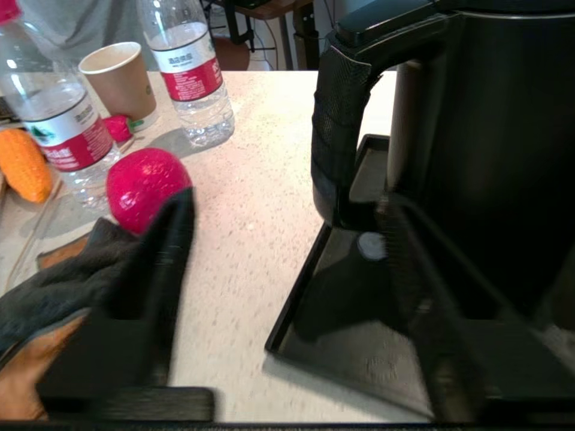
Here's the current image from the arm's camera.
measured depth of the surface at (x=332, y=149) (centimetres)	21
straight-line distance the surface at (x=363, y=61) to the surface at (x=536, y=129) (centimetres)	9
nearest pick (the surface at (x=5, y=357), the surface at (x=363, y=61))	surface at (x=363, y=61)
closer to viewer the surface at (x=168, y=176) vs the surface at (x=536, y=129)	surface at (x=536, y=129)
